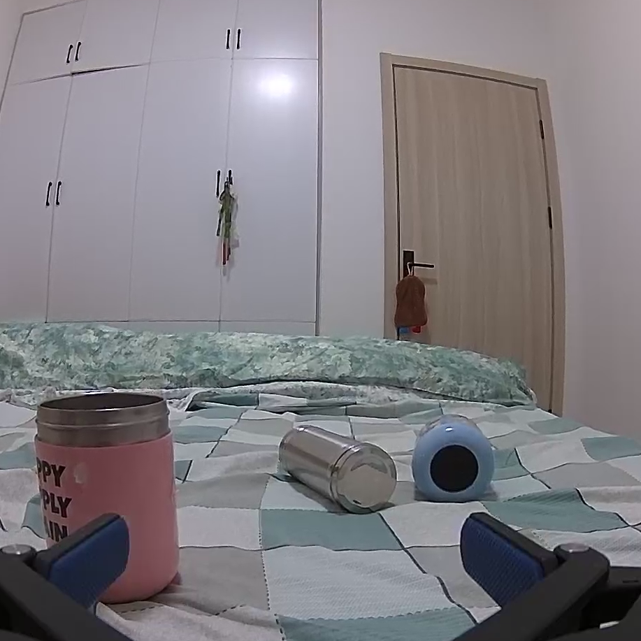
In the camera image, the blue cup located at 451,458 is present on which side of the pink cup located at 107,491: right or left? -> right
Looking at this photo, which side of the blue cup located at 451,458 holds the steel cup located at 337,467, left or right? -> left
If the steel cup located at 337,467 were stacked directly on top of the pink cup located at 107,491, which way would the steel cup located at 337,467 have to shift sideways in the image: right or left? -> left
